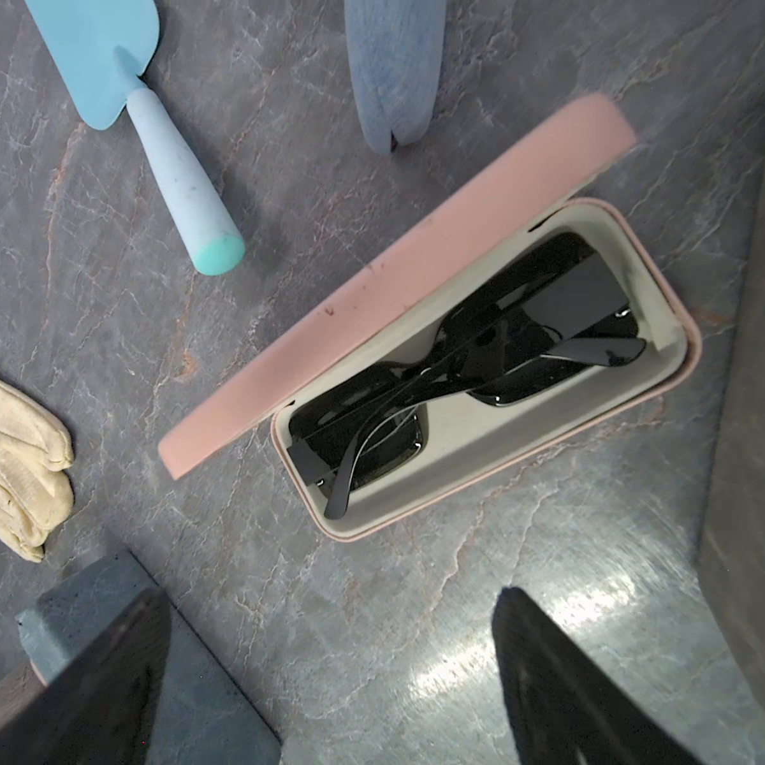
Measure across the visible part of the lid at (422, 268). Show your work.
Physical size ≈ 15.2 cm
Opposite edges: (171, 474), (617, 109)
Size in the image = √((617 − 171)² + (474 − 109)²) = 576 px
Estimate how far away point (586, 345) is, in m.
0.149
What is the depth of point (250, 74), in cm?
20.5
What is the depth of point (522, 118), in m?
0.159
